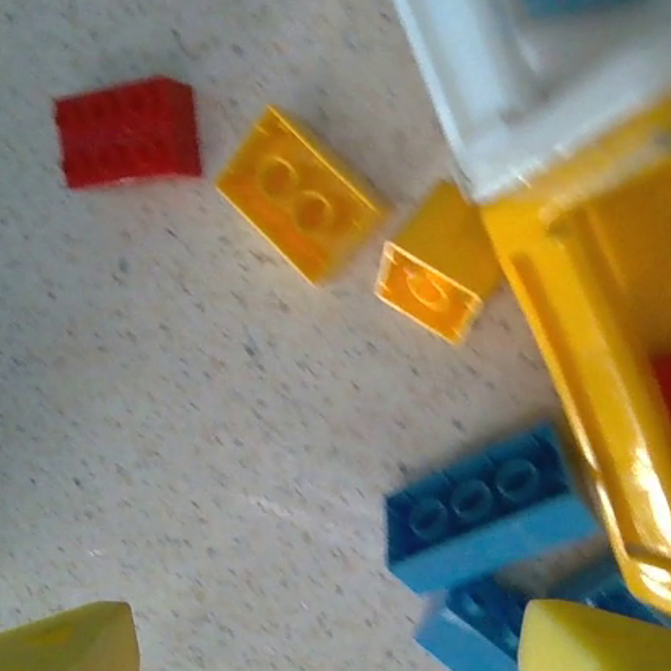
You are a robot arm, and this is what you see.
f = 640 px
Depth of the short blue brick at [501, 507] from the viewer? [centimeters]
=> 19.4cm or so.
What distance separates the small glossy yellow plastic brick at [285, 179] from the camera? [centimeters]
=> Estimated at 20.0cm.
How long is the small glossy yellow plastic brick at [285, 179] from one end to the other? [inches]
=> I'd say 1.9in.
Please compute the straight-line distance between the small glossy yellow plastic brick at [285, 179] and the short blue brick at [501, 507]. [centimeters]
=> Roughly 12.2cm.
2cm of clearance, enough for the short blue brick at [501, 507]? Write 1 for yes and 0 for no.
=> 0
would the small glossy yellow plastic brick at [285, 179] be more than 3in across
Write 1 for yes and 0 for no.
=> 0
